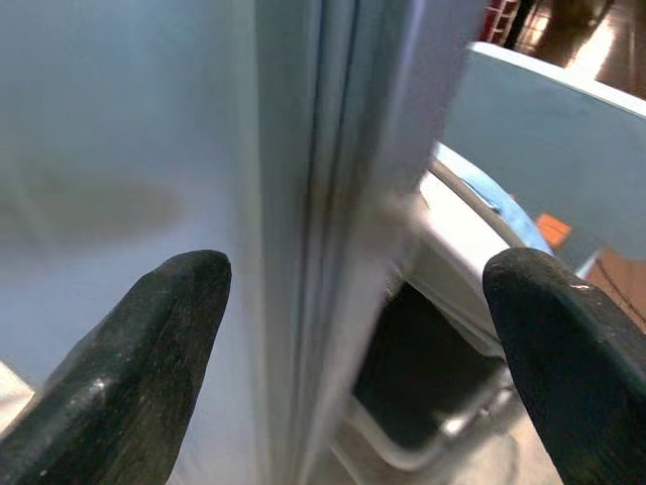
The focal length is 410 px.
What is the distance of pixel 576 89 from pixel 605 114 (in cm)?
3.9

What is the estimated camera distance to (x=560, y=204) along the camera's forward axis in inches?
20.37

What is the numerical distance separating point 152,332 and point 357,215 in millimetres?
71

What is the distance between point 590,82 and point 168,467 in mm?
531

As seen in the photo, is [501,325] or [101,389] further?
[501,325]

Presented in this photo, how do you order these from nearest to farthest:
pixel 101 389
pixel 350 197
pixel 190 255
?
1. pixel 101 389
2. pixel 190 255
3. pixel 350 197

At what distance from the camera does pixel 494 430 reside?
39.8 centimetres

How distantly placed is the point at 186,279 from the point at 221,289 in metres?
0.019

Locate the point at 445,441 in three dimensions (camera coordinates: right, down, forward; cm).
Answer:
(12.6, 20.8, 41.4)

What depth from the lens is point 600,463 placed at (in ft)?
0.206

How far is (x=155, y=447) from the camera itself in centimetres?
6.3

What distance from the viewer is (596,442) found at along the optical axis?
6.4cm

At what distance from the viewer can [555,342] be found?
0.072 m

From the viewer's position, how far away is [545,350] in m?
0.075

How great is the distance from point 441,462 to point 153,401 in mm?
433

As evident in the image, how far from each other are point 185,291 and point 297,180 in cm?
4.6

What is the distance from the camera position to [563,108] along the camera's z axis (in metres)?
0.452

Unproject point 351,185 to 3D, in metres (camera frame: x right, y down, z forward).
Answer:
(0.008, -0.014, 0.112)

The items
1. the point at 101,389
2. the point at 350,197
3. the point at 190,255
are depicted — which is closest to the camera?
the point at 101,389

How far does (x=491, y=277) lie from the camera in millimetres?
96

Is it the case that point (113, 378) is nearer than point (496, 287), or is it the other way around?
point (113, 378)

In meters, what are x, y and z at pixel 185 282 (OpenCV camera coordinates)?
(-0.025, 0.008, 0.076)

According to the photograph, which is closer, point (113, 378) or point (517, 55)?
point (113, 378)
